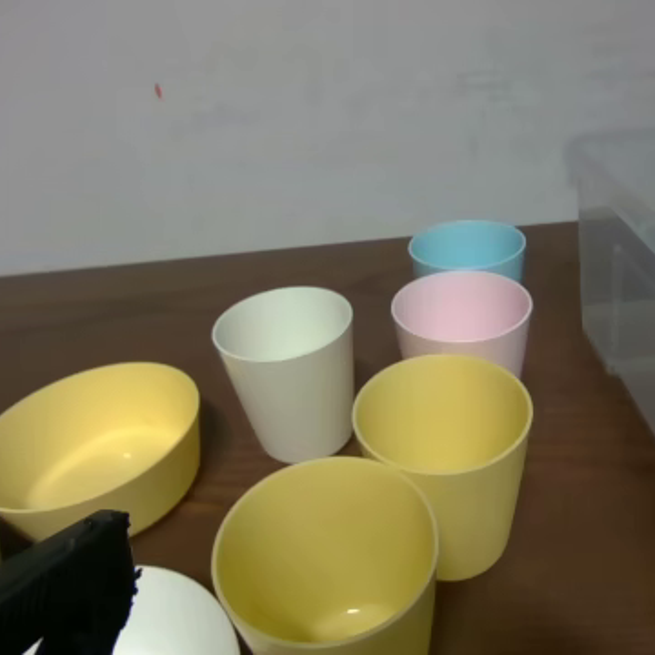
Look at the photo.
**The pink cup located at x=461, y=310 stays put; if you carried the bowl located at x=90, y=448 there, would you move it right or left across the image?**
right

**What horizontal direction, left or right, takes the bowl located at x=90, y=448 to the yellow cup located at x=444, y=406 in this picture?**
right

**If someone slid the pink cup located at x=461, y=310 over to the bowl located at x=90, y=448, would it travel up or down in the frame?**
down

